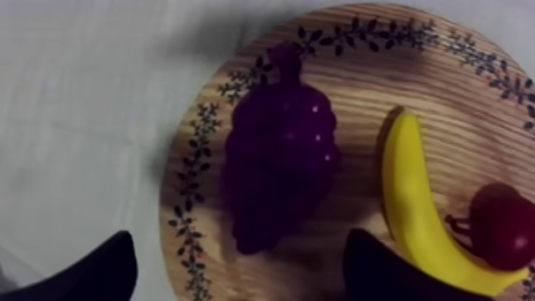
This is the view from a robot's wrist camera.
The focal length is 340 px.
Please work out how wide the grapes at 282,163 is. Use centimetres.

6.5 cm

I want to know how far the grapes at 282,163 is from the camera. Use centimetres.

18.0 cm

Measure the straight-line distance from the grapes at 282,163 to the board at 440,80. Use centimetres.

11.7 cm

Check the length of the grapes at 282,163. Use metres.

0.130 m

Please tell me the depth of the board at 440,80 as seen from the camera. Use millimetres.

189 mm

